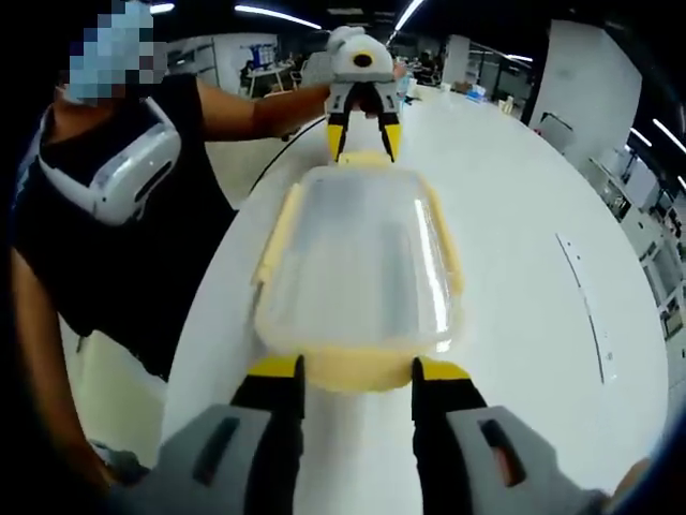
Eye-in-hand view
Question: If you stretched a string from the surface at x=280, y=249 straight to the surface at x=464, y=295, how long would it be?
Answer: about 20.1 cm

Question: Guess how far the surface at x=280, y=249 is from the lens.
Answer: about 17.2 cm

Question: Depth estimate for the surface at x=321, y=79, please.
Answer: about 116.5 cm

Question: Looking at this photo, is the surface at x=226, y=245 farther from the camera than the surface at x=267, y=209? (yes/no)
Answer: no

